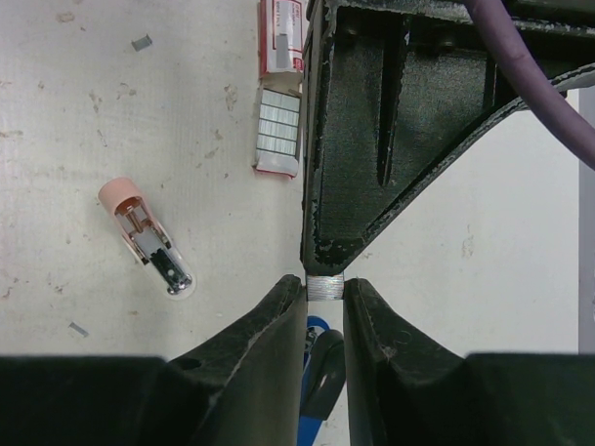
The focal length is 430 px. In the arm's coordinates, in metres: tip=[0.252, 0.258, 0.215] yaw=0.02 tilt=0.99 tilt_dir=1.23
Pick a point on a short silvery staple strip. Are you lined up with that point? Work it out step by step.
Short silvery staple strip: at (324, 286)
Spot straight below the gripper: (201, 262)
Error right in the picture ≈ -0.005 m, ignoring height (the point only appears right of the landing spot because of the viewpoint)
Error up in the picture ≈ 0.000 m
Picture right, in the arm's axes = (cos(yaw), sin(yaw)) = (cos(0.02), sin(0.02)) = (1.000, 0.020)
Picture up, in the arm's axes = (-sin(yaw), cos(yaw)) = (-0.020, 1.000)
Move = error right × picture right + error up × picture up = -0.005 × (1.000, 0.020) + 0.000 × (-0.020, 1.000) = (-0.005, 0.000) m
Goal = tip + move = (0.252, 0.258) + (-0.005, 0.000) = (0.247, 0.258) m
Length of the move = √((-0.005)² + 0.000²) = 0.005 m
Lined up (within 0.02 m)? 0.005 < 0.02, so yes
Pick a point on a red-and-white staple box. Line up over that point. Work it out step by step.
Red-and-white staple box: at (280, 37)
Spot straight below the gripper: (201, 262)
Error right in the picture ≈ 0.057 m
Error up in the picture ≈ 0.184 m
Picture right, in the arm's axes = (cos(yaw), sin(yaw)) = (cos(0.02), sin(0.02)) = (1.000, 0.020)
Picture up, in the arm's axes = (-sin(yaw), cos(yaw)) = (-0.020, 1.000)
Move = error right × picture right + error up × picture up = 0.057 × (1.000, 0.020) + 0.184 × (-0.020, 1.000) = (0.053, 0.185) m
Goal = tip + move = (0.252, 0.258) + (0.053, 0.185) = (0.305, 0.443) m
Length of the move = √(0.053² + 0.185²) = 0.192 m
Lined up already (within 0.02 m)? 0.192 ≥ 0.02, so no
